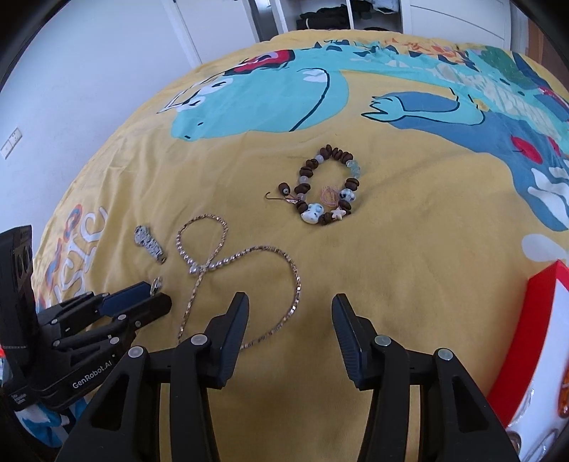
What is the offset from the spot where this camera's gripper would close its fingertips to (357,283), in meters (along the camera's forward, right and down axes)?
(0.000, 0.041, -0.011)

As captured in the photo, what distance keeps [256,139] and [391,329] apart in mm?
217

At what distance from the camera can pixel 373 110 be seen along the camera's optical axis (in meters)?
0.207

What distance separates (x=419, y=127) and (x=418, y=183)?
0.287 ft

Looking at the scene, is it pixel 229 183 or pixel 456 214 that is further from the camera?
pixel 229 183

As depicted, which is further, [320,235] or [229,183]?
[229,183]

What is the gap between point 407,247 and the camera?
13.1cm

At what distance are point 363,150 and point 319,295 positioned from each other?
13.4cm

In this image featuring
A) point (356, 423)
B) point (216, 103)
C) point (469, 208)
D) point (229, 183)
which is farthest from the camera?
point (216, 103)

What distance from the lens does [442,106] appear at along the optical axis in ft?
0.638

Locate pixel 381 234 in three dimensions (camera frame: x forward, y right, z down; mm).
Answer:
(140, 62, -5)

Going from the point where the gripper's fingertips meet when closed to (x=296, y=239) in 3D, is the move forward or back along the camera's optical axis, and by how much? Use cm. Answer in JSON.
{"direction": "forward", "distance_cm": 2.4}

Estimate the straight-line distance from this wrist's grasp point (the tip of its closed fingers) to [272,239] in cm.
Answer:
5.0

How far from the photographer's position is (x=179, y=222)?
0.188 meters

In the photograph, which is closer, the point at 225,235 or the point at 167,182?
the point at 225,235

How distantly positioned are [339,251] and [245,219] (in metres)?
0.077

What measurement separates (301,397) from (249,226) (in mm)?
126

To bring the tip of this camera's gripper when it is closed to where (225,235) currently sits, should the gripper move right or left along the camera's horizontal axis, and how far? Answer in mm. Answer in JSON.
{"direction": "left", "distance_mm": 51}

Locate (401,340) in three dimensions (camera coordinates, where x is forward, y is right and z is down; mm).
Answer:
(106, 64, 57)

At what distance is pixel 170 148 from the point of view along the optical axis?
0.268 metres

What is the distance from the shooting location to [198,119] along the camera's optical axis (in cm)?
29.7

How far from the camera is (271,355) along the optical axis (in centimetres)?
12.0

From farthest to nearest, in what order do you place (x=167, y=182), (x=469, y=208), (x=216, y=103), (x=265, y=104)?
(x=216, y=103)
(x=265, y=104)
(x=167, y=182)
(x=469, y=208)

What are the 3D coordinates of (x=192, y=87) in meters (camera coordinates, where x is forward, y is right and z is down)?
(0.459, -0.274, -0.438)

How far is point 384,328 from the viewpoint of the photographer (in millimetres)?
112

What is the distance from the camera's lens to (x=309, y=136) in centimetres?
20.4

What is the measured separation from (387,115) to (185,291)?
266 mm
